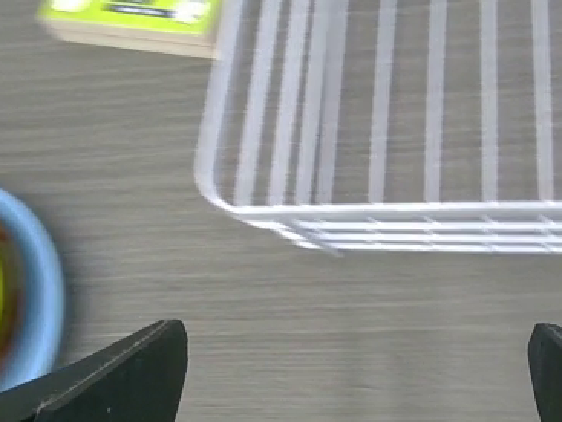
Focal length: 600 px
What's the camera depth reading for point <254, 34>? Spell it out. Forty-two centimetres
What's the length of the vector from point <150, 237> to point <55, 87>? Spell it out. Fourteen centimetres
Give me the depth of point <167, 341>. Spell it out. Fourteen centimetres
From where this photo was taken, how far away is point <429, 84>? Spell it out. Thirty-seven centimetres
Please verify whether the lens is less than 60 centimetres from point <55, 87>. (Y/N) Y
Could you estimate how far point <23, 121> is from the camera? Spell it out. Forty-four centimetres
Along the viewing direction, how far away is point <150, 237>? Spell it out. Thirty-eight centimetres
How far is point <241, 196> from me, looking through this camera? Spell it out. Thirty-seven centimetres
